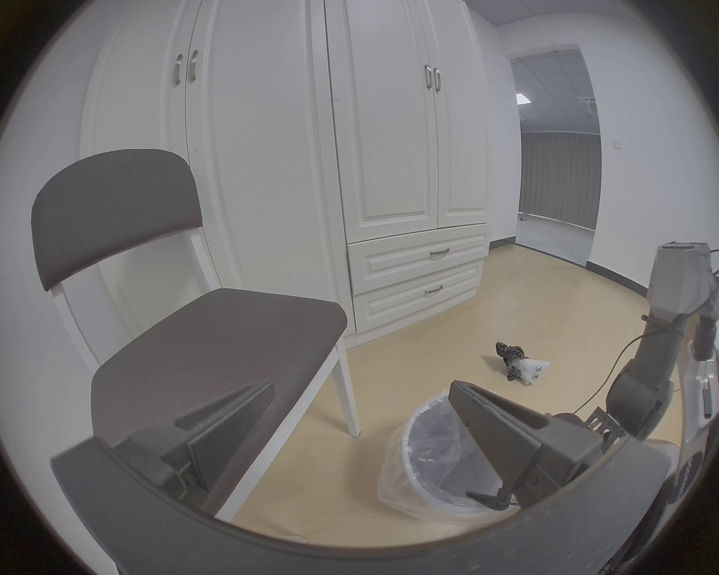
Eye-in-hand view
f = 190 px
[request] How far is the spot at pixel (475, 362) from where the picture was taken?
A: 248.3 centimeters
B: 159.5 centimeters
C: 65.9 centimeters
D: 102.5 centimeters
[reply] C
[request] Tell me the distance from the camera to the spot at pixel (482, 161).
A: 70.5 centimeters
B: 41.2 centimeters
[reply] A
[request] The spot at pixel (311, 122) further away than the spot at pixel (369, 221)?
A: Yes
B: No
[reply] B
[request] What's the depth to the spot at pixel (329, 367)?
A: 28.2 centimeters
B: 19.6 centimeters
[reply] A
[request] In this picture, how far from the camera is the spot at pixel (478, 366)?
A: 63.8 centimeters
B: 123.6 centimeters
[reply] A
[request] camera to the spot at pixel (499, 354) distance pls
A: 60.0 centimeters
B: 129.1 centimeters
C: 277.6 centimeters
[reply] A
